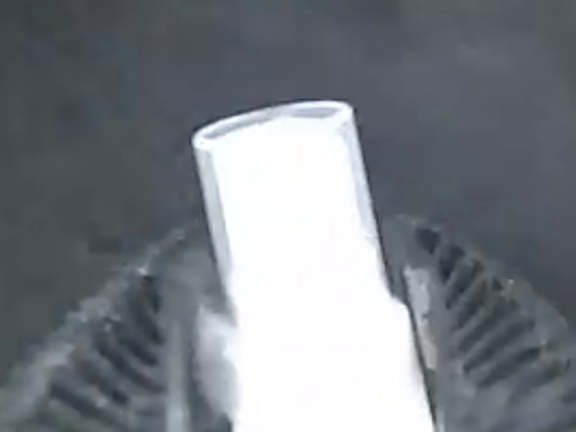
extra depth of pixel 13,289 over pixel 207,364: 2.6 cm
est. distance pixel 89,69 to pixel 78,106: 0.5 cm
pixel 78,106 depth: 13.3 cm
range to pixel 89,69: 13.2 cm
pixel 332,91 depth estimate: 13.2 cm
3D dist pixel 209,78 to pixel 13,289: 4.0 cm
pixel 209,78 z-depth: 13.2 cm
